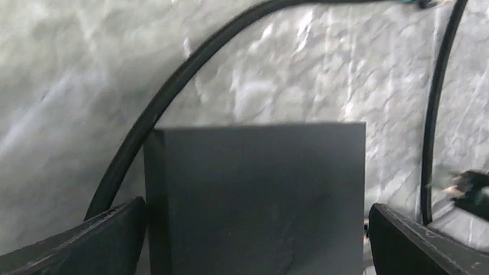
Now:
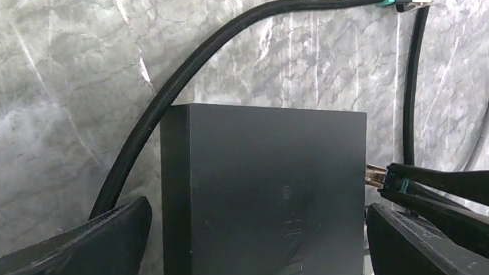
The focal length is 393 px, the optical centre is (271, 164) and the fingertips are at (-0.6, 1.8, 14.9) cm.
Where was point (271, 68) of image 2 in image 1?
[307, 61]
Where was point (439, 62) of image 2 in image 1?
[474, 71]
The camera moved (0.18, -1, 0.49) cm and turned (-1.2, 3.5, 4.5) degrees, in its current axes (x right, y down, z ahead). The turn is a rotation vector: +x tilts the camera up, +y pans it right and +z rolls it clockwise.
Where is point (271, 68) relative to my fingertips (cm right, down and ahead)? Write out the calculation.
Match in image 1: (307, 61)
Lens distortion: small
Corrected for the turn = (307, 61) rotated by (1.2, -3.5, -4.5) degrees = (275, 51)
Disparity in y = 51 - 68 = -17 px
Pixels from centre = 51 - 164 = -113 px
Depth = (focal length * move down - pixels from centre * move ahead) / disparity = (393 * (-1) - (-113) * 0.49) / (-17) = (-393 - (-55.37)) / (-17) = -337.63 / (-17) = 19.9 cm
Right of the camera = (x - centre x) * depth / focal length = (271 - 271) * 19.9 / 393 = 0.0 cm
Down from the camera = (y - centre y) * depth / focal length = (68 - 164) * 19.9 / 393 = -4.9 cm
Offset = (right, down, depth) - fingertips = (0.0, -4.9, 19.9) - (-0.6, 1.8, 14.9) = (0.6, -6.7, 5.0) cm
Would closing now pinch that exact spot? no
